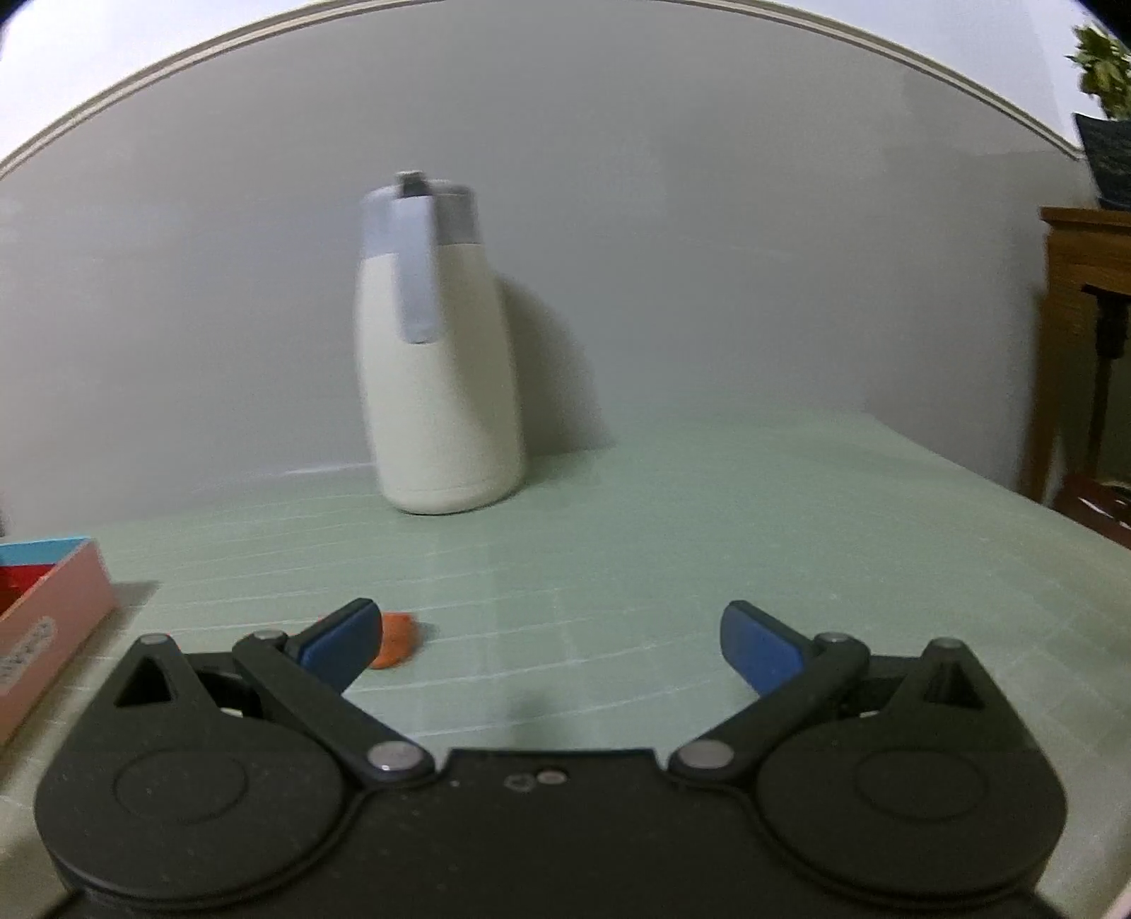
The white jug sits 392 millimetres from the camera.
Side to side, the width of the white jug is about 121 millimetres.
